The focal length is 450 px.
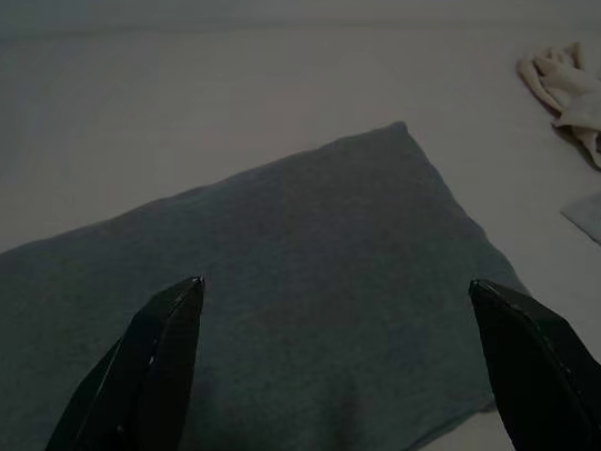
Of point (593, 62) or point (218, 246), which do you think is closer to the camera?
point (218, 246)

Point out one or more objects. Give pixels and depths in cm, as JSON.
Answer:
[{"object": "grey pillow", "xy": [258, 306], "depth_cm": 27.3}]

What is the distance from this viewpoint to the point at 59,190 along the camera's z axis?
1.657ft

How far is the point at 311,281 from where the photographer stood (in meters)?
0.284

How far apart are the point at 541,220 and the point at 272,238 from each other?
34.7cm

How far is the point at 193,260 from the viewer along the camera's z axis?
29.2 cm

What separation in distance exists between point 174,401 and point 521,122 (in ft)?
2.168

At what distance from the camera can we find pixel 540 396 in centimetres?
7.9

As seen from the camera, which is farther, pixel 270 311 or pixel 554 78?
pixel 554 78

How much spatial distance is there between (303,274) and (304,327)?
3.4 cm

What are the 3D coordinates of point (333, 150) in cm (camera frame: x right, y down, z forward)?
(2.9, -6.4, 38.8)

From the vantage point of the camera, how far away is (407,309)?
0.287 meters

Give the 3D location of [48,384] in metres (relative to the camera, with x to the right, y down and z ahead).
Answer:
(-0.141, 0.089, 0.248)

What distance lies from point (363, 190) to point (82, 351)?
0.220 meters

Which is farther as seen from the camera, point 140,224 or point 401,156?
point 401,156

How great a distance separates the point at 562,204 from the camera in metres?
0.518

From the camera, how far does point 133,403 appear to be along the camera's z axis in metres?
0.069

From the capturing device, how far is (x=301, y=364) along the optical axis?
260 millimetres
